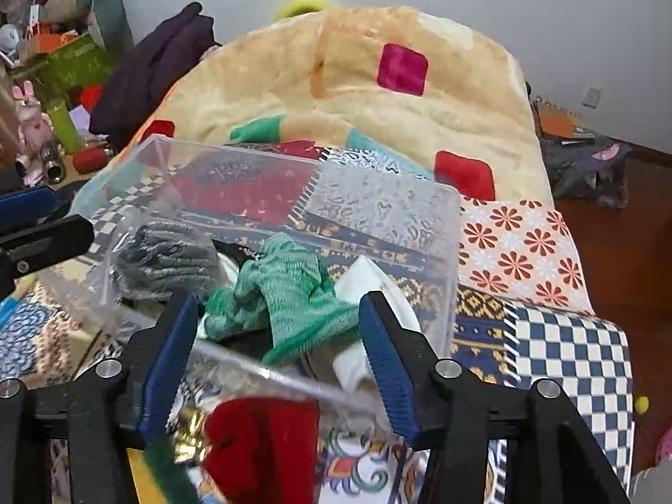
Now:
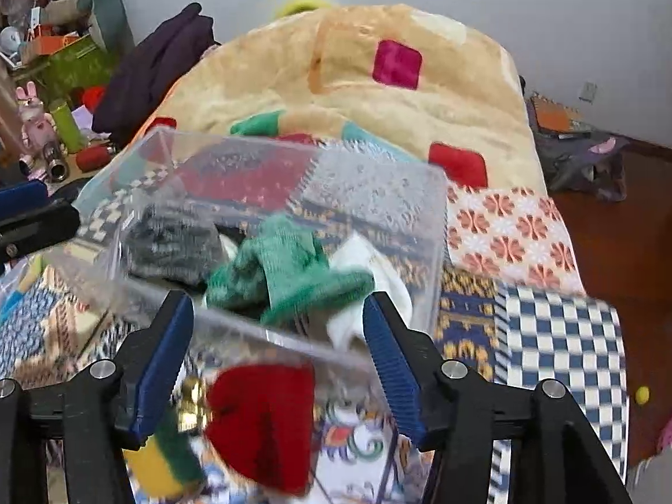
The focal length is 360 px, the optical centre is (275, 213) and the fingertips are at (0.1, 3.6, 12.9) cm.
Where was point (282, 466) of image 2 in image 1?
[284, 498]
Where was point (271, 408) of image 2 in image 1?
[273, 440]
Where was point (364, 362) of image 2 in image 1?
[371, 401]
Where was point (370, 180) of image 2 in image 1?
[375, 192]
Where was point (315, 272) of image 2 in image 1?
[321, 303]
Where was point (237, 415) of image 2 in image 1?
[236, 447]
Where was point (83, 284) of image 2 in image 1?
[75, 301]
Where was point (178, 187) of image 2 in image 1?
[175, 200]
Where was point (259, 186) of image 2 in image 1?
[259, 198]
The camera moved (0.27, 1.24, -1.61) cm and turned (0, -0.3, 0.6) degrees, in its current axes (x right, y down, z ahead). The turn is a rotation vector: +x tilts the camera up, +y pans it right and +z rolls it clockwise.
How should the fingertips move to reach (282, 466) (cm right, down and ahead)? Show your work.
In image 1: (284, 498)
Lens distortion: too large to triangulate
Depth by eye ≈ 15.6 cm
Right of the camera ≈ 0.4 cm
Down from the camera ≈ 13.4 cm
From the fingertips = (right, down, depth) - fingertips = (0.4, 13.4, 15.6) - (0.1, 3.6, 12.9) = (0.3, 9.8, 2.7) cm
Between the fingers? no
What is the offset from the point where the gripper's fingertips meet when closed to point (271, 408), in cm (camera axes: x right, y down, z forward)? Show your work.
In image 1: (273, 440)
Lens distortion: too large to triangulate
Depth by eye ≈ 17.0 cm
Right of the camera ≈ -0.2 cm
Down from the camera ≈ 10.3 cm
From the fingertips = (right, down, depth) - fingertips = (-0.2, 10.3, 17.0) - (0.1, 3.6, 12.9) = (-0.3, 6.7, 4.1) cm
Between the fingers? no
